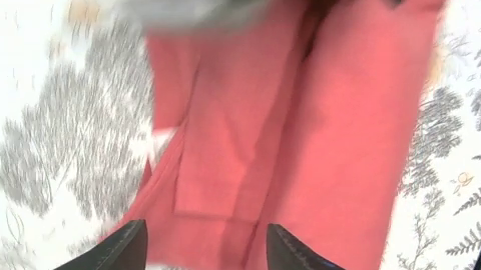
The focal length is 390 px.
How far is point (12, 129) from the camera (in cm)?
23.4
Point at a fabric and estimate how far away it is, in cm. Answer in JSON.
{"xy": [46, 30], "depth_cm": 23.2}
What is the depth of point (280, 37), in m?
0.239
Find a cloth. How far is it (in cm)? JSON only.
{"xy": [293, 137], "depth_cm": 21.9}
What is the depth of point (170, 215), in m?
0.247
